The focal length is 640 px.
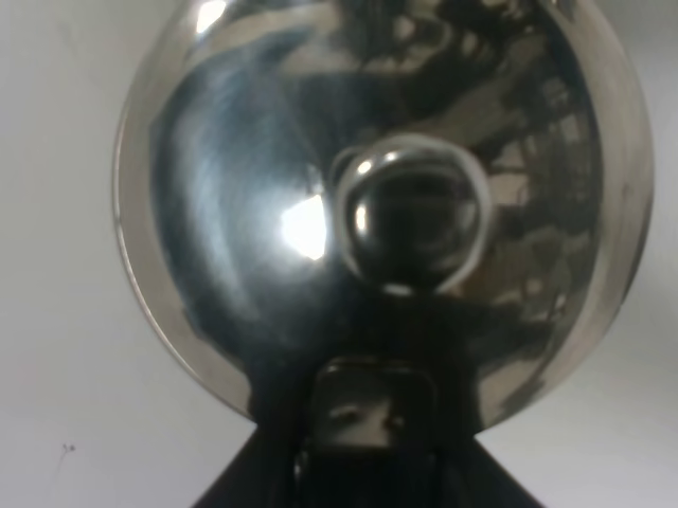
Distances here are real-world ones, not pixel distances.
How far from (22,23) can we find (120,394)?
161 millimetres

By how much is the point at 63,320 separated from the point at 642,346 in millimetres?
212

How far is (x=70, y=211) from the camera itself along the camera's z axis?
27.0 centimetres

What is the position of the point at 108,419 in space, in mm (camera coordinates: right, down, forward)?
(-92, 67, 260)

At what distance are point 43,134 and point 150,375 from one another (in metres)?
0.110

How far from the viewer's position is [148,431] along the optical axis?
268mm

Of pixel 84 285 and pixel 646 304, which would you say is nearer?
pixel 646 304

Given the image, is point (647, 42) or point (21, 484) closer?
point (647, 42)

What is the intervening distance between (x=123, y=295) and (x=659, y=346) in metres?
0.203

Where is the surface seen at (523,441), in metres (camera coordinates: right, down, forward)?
(0.075, 0.077, 0.262)

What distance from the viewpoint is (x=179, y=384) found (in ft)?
0.913

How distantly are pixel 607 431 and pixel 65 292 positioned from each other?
0.212 metres

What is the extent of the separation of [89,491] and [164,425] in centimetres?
3.7

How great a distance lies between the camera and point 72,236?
0.268 meters

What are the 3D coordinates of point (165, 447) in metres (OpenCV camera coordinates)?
(-0.072, 0.081, 0.270)

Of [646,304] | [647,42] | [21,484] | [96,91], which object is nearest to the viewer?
[647,42]

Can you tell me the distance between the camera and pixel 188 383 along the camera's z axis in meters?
0.280

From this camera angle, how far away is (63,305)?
10.22 inches

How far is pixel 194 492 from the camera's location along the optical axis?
0.273 m

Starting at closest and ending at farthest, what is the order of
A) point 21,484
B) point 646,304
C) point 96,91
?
point 646,304 → point 21,484 → point 96,91

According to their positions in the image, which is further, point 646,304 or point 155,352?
point 155,352

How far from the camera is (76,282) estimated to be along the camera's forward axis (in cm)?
26.4

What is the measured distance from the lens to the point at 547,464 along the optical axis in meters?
0.258
